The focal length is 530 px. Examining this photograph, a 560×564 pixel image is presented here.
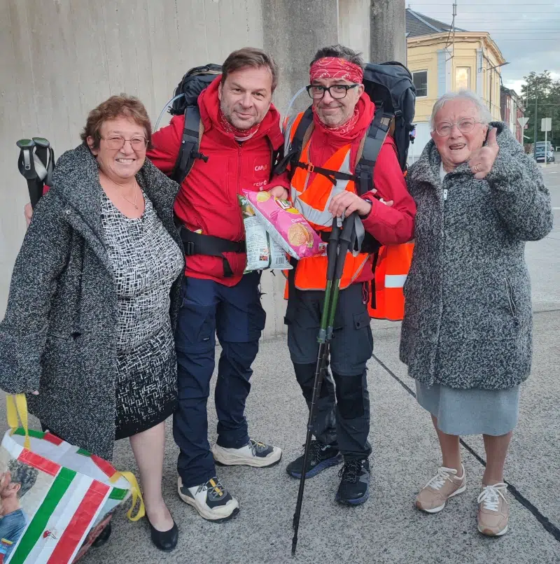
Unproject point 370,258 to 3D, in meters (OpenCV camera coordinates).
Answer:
(0.45, -0.12, 2.62)

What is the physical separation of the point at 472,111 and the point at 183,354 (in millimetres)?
1716

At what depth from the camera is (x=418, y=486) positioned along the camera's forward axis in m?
2.73

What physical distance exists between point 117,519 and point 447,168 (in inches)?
89.5

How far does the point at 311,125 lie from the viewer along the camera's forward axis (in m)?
2.60

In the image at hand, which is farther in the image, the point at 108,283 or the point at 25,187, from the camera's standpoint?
the point at 25,187

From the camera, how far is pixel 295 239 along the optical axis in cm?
233

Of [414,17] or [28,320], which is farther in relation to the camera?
[414,17]

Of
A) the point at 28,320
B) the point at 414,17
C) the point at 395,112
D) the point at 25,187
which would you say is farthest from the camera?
the point at 414,17

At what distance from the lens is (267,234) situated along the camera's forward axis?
2.43 metres

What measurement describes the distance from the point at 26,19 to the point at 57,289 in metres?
3.18

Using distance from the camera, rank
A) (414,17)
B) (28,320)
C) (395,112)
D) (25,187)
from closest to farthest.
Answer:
(28,320) → (395,112) → (25,187) → (414,17)

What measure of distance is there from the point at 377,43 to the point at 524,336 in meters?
4.06

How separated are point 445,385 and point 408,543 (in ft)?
2.33

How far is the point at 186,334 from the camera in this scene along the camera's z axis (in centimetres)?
261

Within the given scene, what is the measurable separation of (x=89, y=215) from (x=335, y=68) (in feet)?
4.10

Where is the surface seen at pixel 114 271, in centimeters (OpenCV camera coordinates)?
(-65, -4, 210)

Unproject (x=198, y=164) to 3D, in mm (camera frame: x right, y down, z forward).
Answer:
(-398, -576, 2588)

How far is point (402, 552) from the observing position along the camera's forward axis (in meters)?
2.28

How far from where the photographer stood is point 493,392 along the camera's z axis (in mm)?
2344

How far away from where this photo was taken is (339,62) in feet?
7.80

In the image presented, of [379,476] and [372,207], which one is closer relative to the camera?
[372,207]

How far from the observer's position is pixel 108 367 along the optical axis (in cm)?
215
